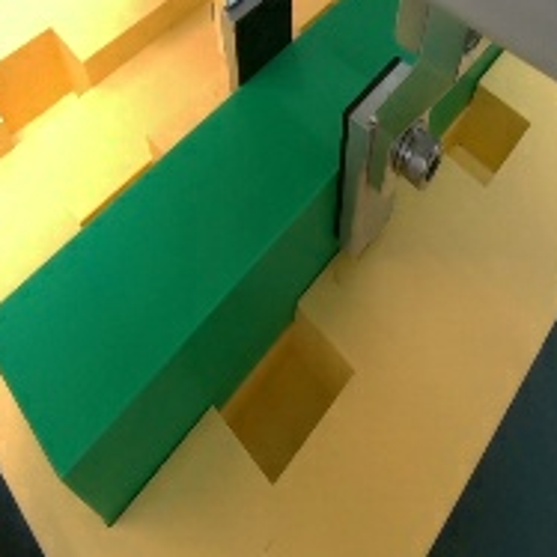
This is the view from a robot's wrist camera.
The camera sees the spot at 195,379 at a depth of 11 centimetres.
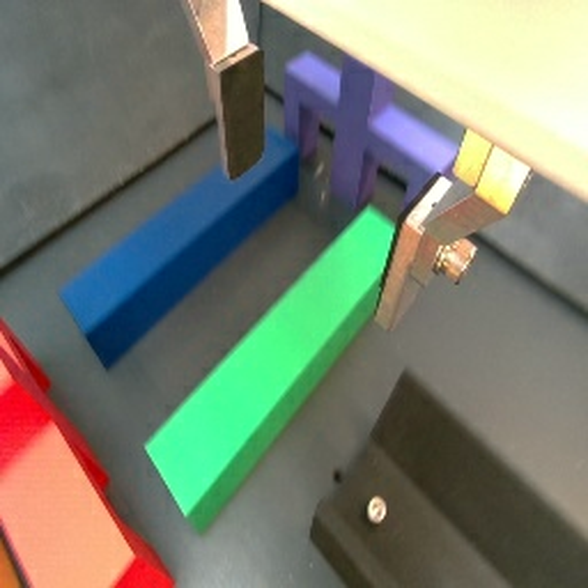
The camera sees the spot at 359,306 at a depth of 24 centimetres.
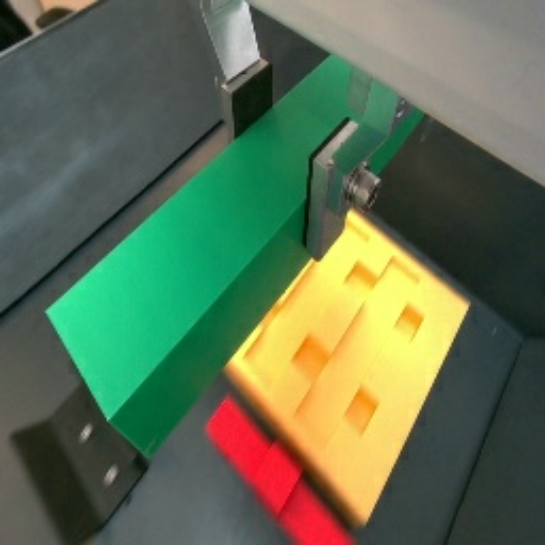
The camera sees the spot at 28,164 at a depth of 46 centimetres.
